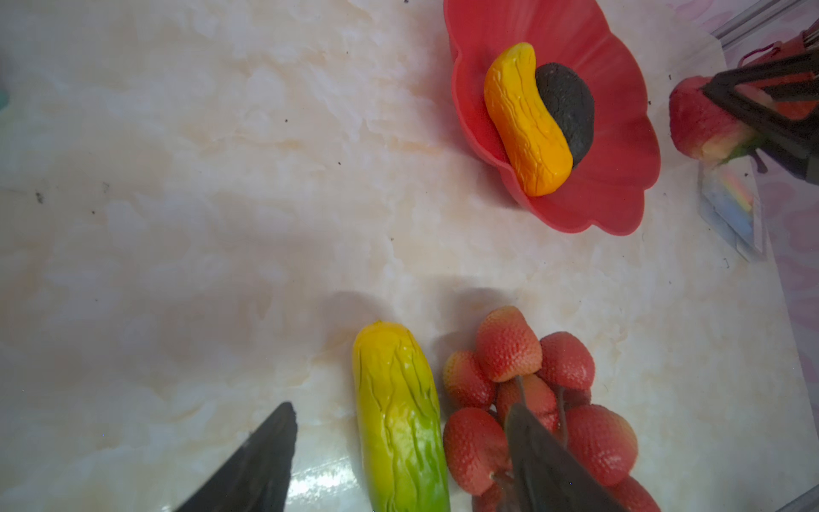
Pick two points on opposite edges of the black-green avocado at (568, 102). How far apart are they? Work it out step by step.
True size ≈ 8.0 cm
Edge pixels: (551, 63), (590, 148)
Size in the image = √((590 − 551)² + (148 − 63)²) = 94 px
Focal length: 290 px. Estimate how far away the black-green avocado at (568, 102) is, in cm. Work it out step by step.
Distance from the camera = focal length × true size ÷ size in the image = 290 × 8.0 ÷ 94 = 24.7 cm
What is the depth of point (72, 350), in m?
0.142
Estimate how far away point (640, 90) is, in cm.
30.2
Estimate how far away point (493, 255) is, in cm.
25.2
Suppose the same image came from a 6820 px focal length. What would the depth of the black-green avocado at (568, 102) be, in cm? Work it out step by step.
Distance from the camera = focal length × true size ÷ size in the image = 6820 × 8.0 ÷ 94 = 580.4 cm
